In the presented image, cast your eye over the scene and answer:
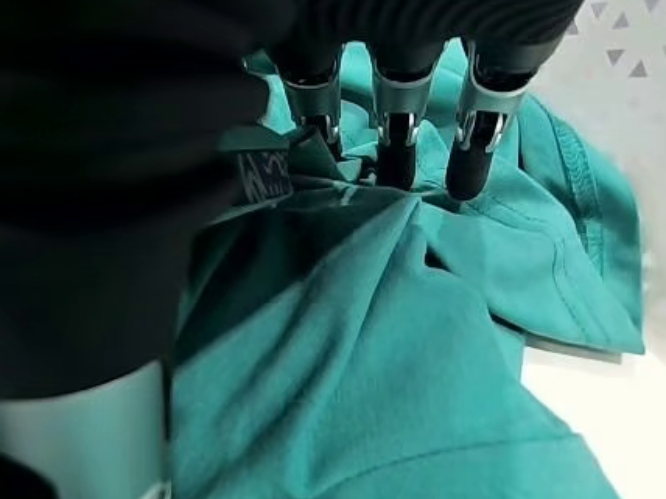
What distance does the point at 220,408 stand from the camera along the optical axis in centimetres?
10.9

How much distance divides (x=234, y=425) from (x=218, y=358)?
0.053 ft

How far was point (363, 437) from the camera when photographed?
11.3 centimetres

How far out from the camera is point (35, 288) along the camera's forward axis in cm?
4.9

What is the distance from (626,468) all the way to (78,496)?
169 mm

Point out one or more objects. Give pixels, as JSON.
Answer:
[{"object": "laundry", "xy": [394, 420]}]

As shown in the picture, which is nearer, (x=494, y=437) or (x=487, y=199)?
(x=494, y=437)

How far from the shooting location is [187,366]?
0.114m

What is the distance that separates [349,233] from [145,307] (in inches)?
3.25

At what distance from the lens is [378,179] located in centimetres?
17.7

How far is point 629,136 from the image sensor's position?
188 millimetres

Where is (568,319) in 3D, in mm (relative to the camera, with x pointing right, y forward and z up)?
(83, 167, -24)

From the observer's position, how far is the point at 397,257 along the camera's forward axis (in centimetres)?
14.2

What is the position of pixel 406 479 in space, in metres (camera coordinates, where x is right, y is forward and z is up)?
(0.017, 0.109, -0.054)

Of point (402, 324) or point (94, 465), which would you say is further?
point (402, 324)

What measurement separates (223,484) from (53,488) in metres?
0.045

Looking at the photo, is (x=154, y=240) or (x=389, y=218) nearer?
(x=154, y=240)

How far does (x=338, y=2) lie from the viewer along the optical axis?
75mm
